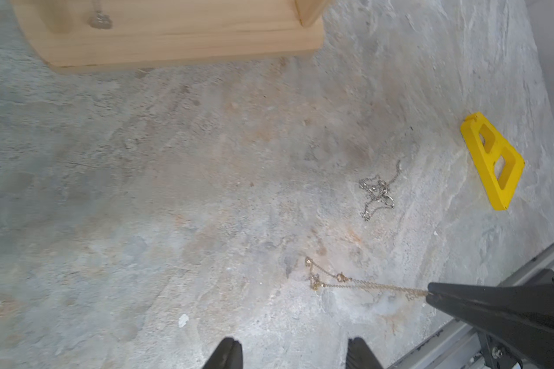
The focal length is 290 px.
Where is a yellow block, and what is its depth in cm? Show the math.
Pixel: (488, 147)
Edge pixels: (478, 112), (513, 195)
Size in pixels = √((513 - 478)² + (195 - 112)²) = 90 px
Actual size ≈ 12.4 cm
Depth = focal length · actual size / size in pixels = 290 · 12.4 / 90 = 40.0 cm
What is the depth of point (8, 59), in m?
0.196
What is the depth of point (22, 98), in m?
0.197
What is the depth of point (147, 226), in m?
0.222
